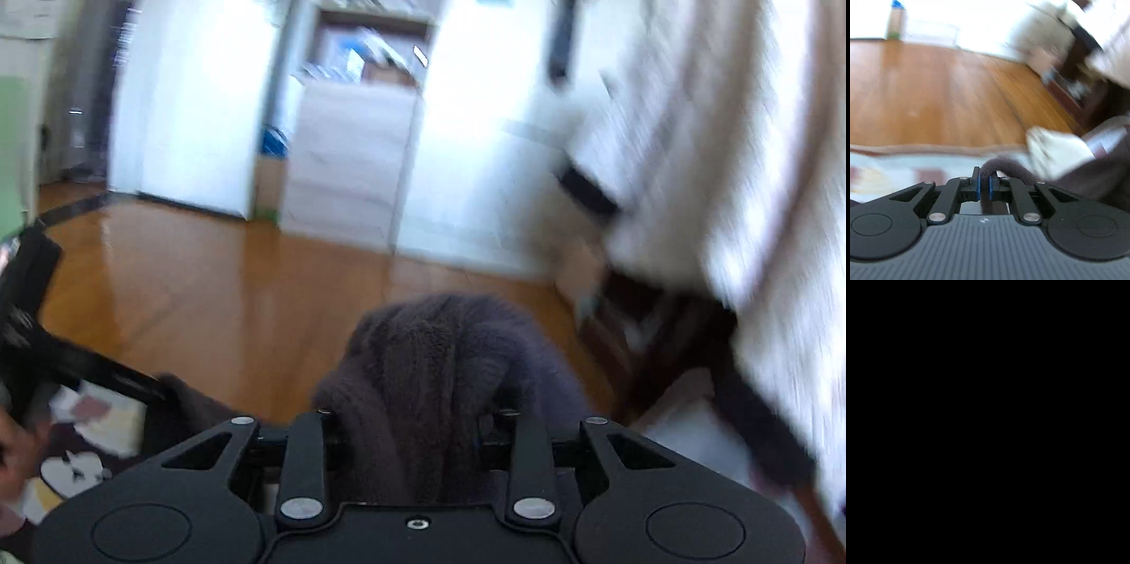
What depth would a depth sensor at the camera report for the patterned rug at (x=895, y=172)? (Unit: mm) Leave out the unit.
305
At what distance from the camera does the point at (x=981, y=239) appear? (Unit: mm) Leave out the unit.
50
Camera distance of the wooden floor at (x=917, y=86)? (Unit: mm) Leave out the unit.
569
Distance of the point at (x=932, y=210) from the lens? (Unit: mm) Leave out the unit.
66
